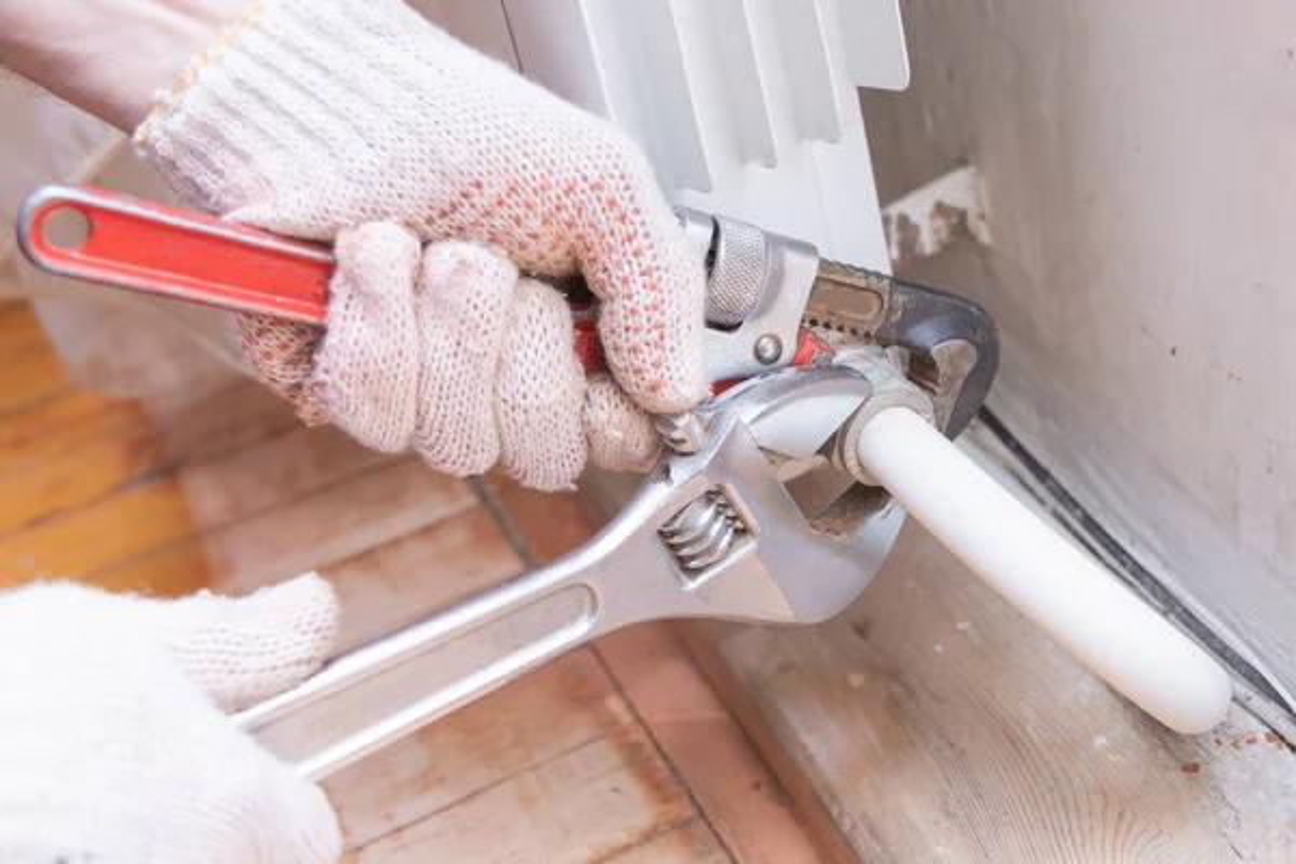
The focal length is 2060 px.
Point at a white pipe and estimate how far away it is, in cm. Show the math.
Pixel: (1044, 573)
Edges: (867, 426), (1221, 720)
Size in the image = sqrt((1221 - 867)^2 + (720 - 426)^2) = 460 px
Actual size ≈ 16.0 cm
Depth = focal length * actual size / size in the image = 2060 * 16.0 / 460 = 71.7 cm
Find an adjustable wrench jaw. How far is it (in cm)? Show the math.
Pixel: (737, 541)
Edges: (573, 554), (888, 549)
Size in the image = sqrt((888 - 573)^2 + (554 - 549)^2) = 315 px
Actual size ≈ 11.3 cm
Depth = focal length * actual size / size in the image = 2060 * 11.3 / 315 = 73.9 cm
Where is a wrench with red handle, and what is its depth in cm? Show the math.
Pixel: (225, 264)
Edges: (24, 225), (828, 355)
Size in the image = sqrt((828 - 24)^2 + (355 - 225)^2) = 814 px
Actual size ≈ 25.5 cm
Depth = focal length * actual size / size in the image = 2060 * 25.5 / 814 = 64.5 cm
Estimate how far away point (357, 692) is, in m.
0.691
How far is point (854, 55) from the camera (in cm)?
77.3
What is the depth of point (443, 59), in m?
0.684
